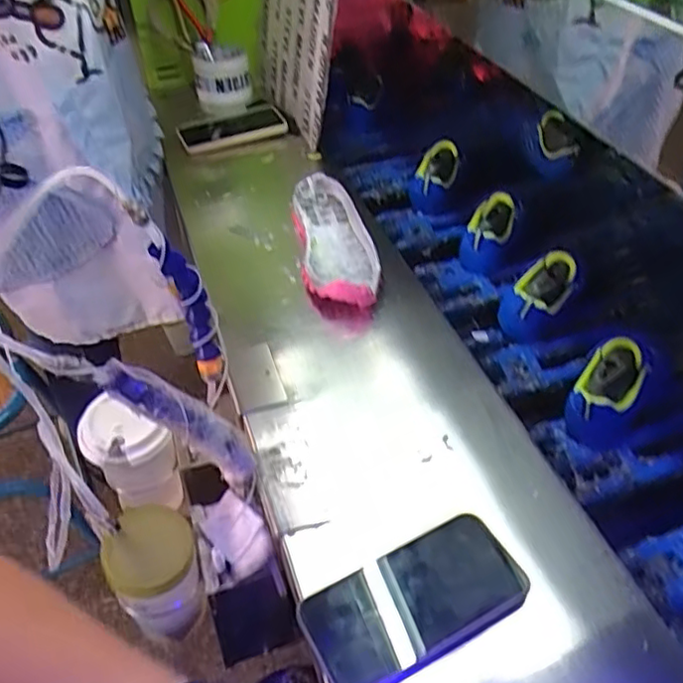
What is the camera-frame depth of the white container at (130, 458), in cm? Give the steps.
Edges: (94, 399), (177, 509)
Real size across the view ≈ 13.9 cm
Size in the image = √((177 - 94)² + (509 - 399)²) = 138 px
Focal length ≈ 650 px
Distance = focal length · real size / size in the image = 650 · 13.9 / 138 = 65.5 cm
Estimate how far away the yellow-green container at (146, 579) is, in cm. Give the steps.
Edges: (153, 504), (153, 637)
Real size across the view ≈ 11.7 cm
Size in the image = 637 - 504 = 133 px
Distance = focal length · real size / size in the image = 650 · 11.7 / 133 = 57.2 cm
